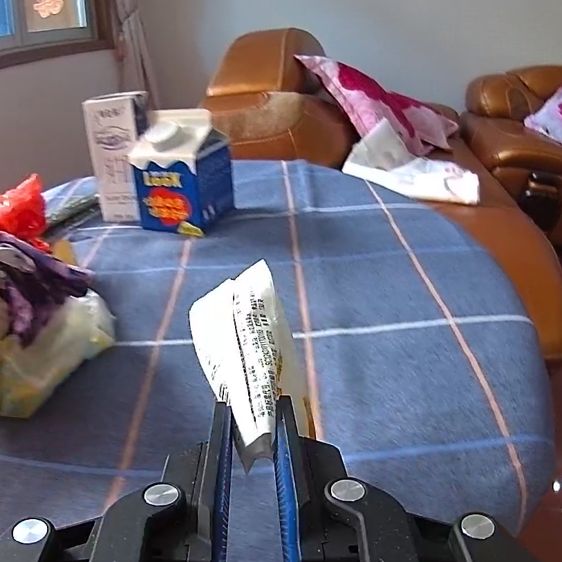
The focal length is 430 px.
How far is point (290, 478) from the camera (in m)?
0.080
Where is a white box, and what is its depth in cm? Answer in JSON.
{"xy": [113, 156], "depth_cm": 37.5}
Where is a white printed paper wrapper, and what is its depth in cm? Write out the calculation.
Pixel: (251, 336)
Endpoints: (207, 379), (295, 349)
Span in pixels = √((295 − 207)² + (379 − 349)²) = 93 px
Physical span ≈ 2.9 cm
Depth = focal length × physical span / span in pixels = 430 × 2.9 / 93 = 13.4 cm
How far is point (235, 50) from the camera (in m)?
1.338
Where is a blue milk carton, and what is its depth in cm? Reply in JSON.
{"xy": [182, 178], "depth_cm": 34.8}
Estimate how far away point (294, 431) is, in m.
0.096
